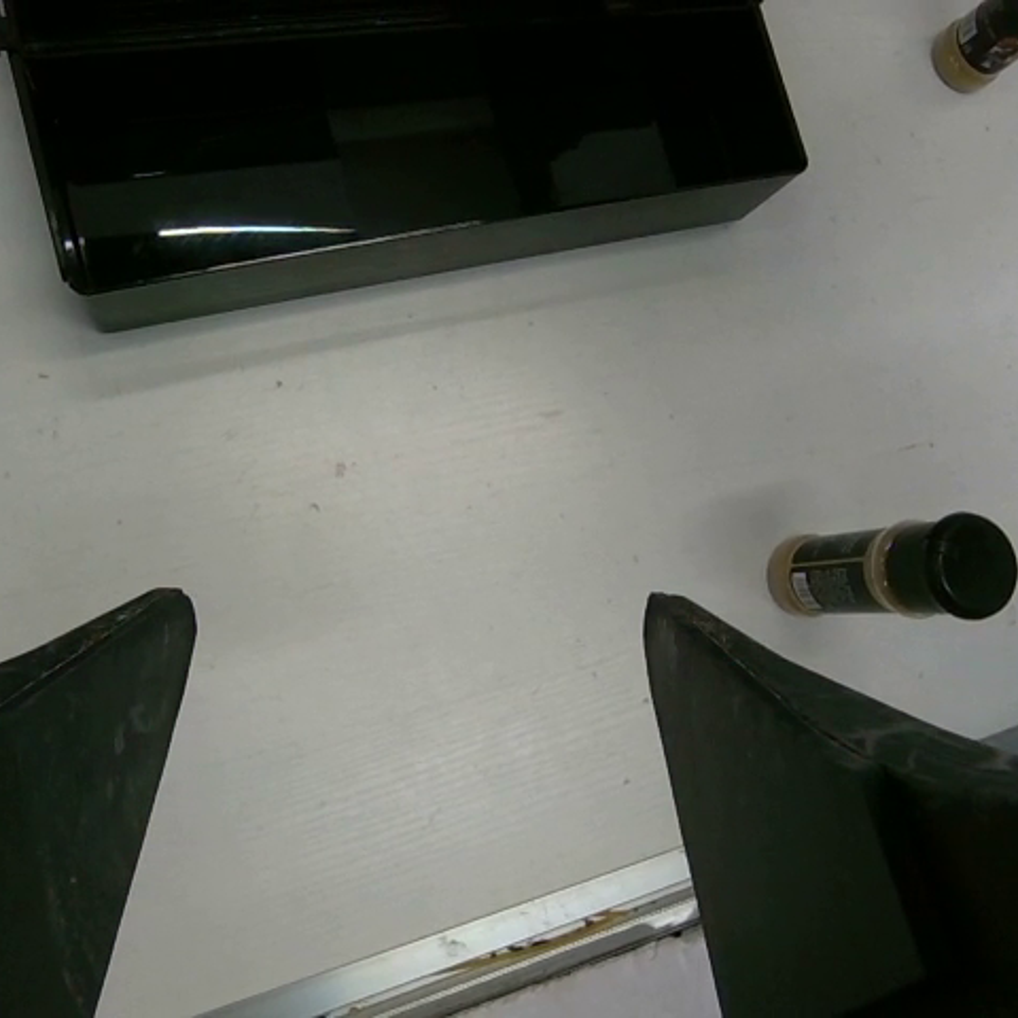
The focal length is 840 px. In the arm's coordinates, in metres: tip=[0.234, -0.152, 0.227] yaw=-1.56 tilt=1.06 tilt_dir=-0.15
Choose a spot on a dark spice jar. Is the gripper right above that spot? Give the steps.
Dark spice jar: at (885, 569)
Spot straight below the gripper: (297, 632)
Gap right in the image: about 0.223 m
Gap up in the image: about 0.025 m
Image right, in the arm's axes = (cos(yaw), sin(yaw)) = (cos(-1.56), sin(-1.56)) = (0.011, -1.000)
Image up, in the arm's axes = (-sin(yaw), cos(yaw)) = (1.000, 0.011)
Move = gap right * image right + gap up * image up = 0.223 * (0.011, -1.000) + 0.025 * (1.000, 0.011) = (0.027, -0.223) m
Goal = tip + move = (0.234, -0.152) + (0.027, -0.223) = (0.261, -0.375) m
Distance to move = sqrt(0.027^2 + (-0.223)^2) = 0.225 m
Lined up (within 0.02 m)? 0.225 >= 0.02, so no
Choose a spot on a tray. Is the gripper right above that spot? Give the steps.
Tray: at (420, 172)
Spot straight below the gripper: (297, 632)
Gap right in the image: about 0.049 m
Gap up in the image: about 0.210 m
Image right, in the arm's axes = (cos(yaw), sin(yaw)) = (cos(-1.56), sin(-1.56)) = (0.011, -1.000)
Image up, in the arm's axes = (-sin(yaw), cos(yaw)) = (1.000, 0.011)
Move = gap right * image right + gap up * image up = 0.049 * (0.011, -1.000) + 0.210 * (1.000, 0.011) = (0.211, -0.047) m
Goal = tip + move = (0.234, -0.152) + (0.211, -0.047) = (0.445, -0.199) m
Distance to move = sqrt(0.211^2 + (-0.047)^2) = 0.216 m
Lined up (within 0.02 m)? 0.216 >= 0.02, so no
